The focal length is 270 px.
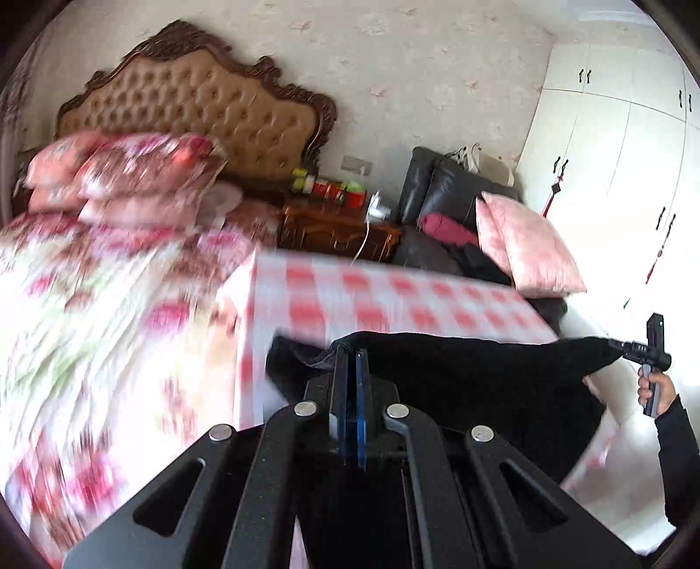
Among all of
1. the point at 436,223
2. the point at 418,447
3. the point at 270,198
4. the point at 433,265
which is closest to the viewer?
the point at 418,447

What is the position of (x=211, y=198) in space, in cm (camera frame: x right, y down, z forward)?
(-69.9, -45.1, 115.8)

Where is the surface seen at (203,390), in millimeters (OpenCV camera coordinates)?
(-313, 211, 475)

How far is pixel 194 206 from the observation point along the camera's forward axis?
0.988 m

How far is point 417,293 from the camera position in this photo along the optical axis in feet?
1.979

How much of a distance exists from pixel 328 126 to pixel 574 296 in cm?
163.9

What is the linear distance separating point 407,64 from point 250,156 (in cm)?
107.9

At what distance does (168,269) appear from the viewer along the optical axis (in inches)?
28.99

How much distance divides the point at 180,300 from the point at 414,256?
3.043 ft

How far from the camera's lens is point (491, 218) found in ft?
3.941

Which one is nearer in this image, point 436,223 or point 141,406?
point 141,406

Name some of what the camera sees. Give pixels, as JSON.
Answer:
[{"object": "black pants", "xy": [459, 377]}]

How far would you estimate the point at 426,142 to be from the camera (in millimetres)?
1467

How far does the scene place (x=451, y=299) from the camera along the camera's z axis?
63.0 cm

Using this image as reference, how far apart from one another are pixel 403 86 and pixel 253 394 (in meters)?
1.685

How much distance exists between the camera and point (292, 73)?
3.740 ft

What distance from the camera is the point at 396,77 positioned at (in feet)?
3.980

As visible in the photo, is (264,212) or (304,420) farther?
(264,212)
